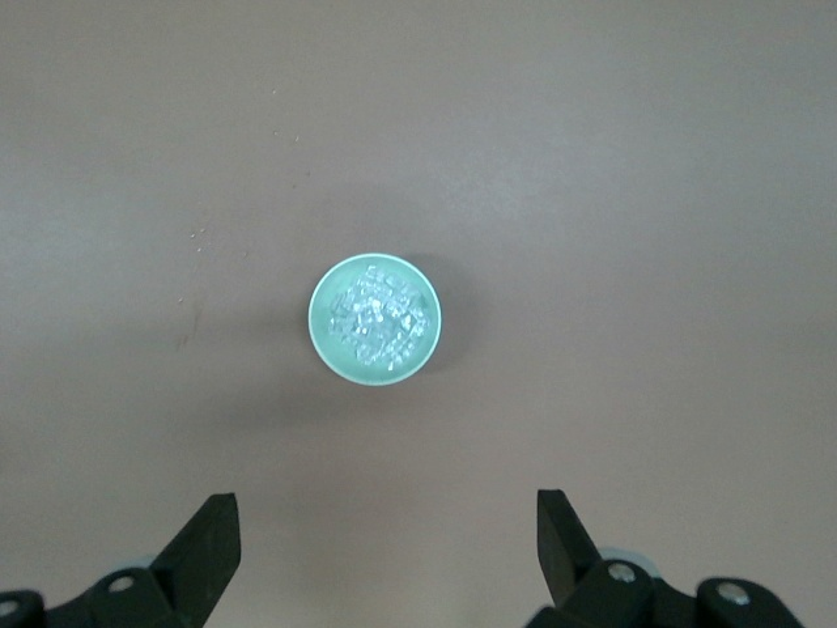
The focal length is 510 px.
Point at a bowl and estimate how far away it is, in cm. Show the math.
Position in the image: (321, 315)
Opposite edges: (307, 319), (441, 319)
Span in pixels = 441 − 307 = 134 px
Real span ≈ 13.7 cm
Depth = focal length × real span / span in pixels = 510 × 13.7 / 134 = 52.1 cm
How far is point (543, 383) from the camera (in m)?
0.573
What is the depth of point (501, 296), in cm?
55.9
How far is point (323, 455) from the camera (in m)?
0.589
